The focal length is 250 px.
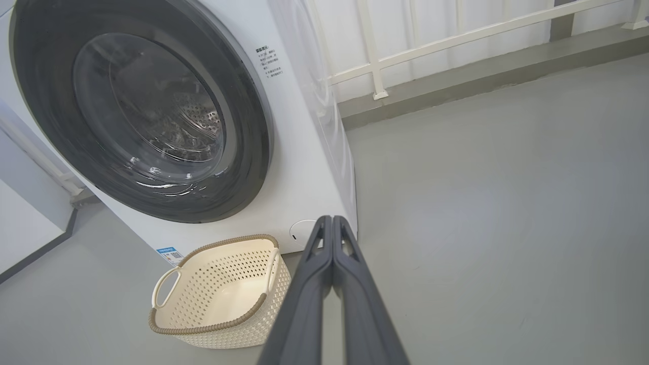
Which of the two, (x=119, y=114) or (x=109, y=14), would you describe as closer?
(x=109, y=14)

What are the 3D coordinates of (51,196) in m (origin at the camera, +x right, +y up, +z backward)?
(-1.552, -0.083, -1.325)

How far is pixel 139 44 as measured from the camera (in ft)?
1.27

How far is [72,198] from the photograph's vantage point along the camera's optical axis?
1482 millimetres

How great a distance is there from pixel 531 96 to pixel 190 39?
114.4 cm

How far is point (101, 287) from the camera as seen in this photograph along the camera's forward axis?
839 mm

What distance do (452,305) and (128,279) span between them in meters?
0.99

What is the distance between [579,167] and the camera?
58.5 cm

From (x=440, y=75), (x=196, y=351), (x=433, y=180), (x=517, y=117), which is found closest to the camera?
(x=196, y=351)

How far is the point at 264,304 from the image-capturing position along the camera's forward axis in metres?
0.44

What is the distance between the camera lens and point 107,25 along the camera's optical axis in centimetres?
35.6

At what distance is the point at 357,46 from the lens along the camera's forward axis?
3.405 ft

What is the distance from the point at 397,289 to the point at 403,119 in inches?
32.14

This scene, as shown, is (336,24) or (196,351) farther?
(336,24)

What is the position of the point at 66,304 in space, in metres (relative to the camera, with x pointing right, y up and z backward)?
(-0.933, -0.443, -0.835)

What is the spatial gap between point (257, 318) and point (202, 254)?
270 mm

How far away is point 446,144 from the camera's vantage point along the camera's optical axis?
85.5cm

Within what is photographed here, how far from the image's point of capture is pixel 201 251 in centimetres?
61.6

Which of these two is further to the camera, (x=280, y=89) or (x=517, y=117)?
(x=517, y=117)

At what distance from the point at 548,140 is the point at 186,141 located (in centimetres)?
96.6

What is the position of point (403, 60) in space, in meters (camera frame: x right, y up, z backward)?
(0.341, 0.524, -1.061)

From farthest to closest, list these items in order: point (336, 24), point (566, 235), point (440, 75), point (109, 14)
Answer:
1. point (440, 75)
2. point (336, 24)
3. point (566, 235)
4. point (109, 14)

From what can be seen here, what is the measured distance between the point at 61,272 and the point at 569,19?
8.078ft
